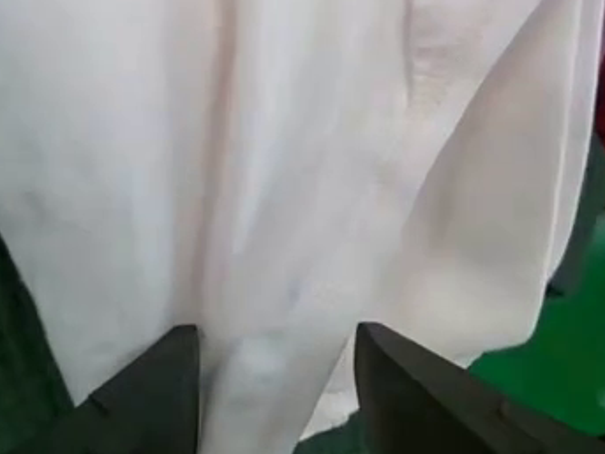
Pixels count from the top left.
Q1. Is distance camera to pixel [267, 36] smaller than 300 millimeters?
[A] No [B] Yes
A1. [B] Yes

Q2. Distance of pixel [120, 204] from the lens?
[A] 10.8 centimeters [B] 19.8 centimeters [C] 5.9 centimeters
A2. [A] 10.8 centimeters

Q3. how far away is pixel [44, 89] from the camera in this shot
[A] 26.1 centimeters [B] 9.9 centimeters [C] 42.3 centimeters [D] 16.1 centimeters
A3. [B] 9.9 centimeters

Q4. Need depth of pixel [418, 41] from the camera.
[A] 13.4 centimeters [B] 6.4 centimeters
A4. [A] 13.4 centimeters

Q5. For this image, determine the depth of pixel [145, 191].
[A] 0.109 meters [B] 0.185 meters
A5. [A] 0.109 meters

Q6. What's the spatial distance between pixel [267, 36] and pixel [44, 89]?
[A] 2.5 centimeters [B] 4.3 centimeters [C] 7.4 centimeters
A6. [B] 4.3 centimeters

